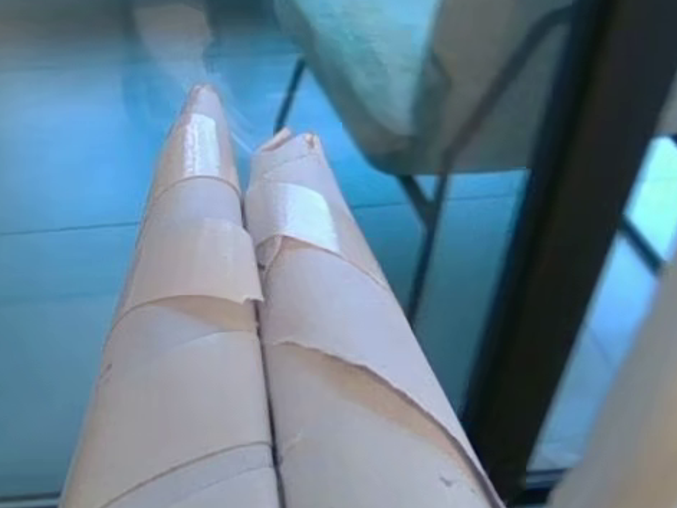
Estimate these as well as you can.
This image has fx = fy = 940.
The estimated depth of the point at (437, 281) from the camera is 1081 millimeters.
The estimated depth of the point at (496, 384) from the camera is 1196 millimeters.
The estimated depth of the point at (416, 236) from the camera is 1026 millimeters.
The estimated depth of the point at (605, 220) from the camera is 1001 millimeters.
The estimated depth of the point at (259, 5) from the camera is 785 millimeters.
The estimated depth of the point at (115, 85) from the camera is 817 millimeters.
